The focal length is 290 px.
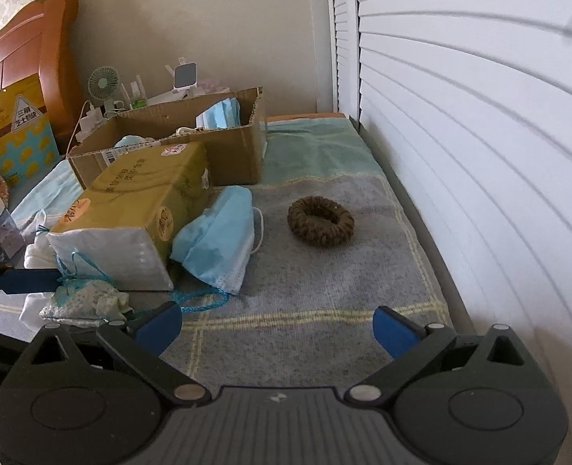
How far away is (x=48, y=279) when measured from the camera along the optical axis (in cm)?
16.3

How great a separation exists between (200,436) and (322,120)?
0.436 m

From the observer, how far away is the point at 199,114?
0.369 meters

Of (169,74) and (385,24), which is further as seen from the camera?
(169,74)

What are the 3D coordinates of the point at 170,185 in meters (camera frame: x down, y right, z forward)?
(-0.033, -0.080, 0.194)

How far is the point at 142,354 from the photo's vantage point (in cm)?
6.8

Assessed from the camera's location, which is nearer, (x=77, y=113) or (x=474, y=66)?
(x=474, y=66)

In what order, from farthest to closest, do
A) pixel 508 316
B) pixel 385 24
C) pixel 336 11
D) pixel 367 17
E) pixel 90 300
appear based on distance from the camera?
pixel 336 11 > pixel 367 17 > pixel 385 24 > pixel 90 300 > pixel 508 316

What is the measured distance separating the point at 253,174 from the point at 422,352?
243 mm

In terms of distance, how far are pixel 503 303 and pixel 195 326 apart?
0.181 m

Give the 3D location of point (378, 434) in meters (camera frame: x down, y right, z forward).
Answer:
(0.037, 0.017, 0.044)

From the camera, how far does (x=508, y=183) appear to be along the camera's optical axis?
0.396ft

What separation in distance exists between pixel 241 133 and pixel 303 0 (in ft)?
2.563

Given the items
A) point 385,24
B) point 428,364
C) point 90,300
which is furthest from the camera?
point 385,24

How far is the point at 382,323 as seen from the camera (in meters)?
0.115

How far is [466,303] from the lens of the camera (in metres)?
0.168

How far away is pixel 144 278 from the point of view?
182 mm

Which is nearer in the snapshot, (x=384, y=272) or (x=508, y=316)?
(x=508, y=316)

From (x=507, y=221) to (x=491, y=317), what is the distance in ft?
0.186

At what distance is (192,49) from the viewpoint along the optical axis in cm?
80.1

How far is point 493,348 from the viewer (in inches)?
2.67

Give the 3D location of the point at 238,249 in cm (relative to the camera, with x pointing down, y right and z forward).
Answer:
(1.1, -3.1, 19.1)

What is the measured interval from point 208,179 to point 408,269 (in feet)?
0.637
